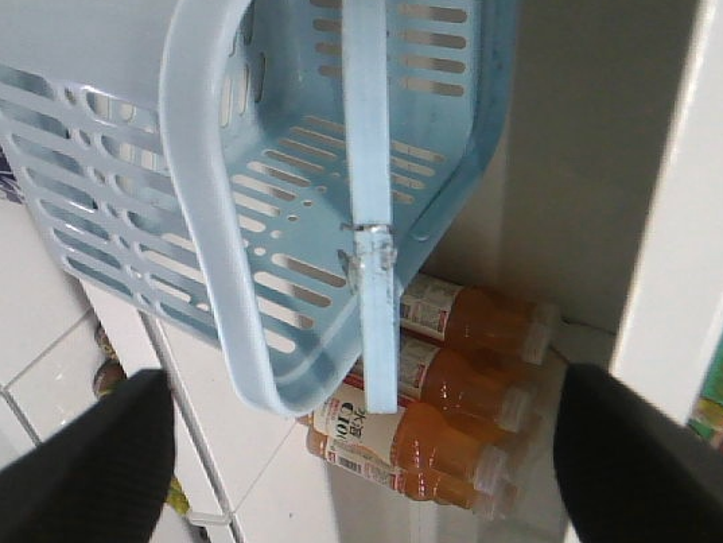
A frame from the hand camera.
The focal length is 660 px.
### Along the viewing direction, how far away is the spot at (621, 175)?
It's 59.0 centimeters away.

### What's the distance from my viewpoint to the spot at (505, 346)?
Roughly 67.4 centimeters.

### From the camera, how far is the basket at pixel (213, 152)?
The basket at pixel (213, 152) sits about 20.9 centimeters away.

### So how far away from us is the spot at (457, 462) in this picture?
I'd estimate 59.7 centimeters.

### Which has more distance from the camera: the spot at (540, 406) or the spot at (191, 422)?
It's the spot at (540, 406).

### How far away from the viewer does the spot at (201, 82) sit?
About 19.9 centimeters from the camera.

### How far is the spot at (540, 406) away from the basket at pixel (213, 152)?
About 54.8 centimeters apart.

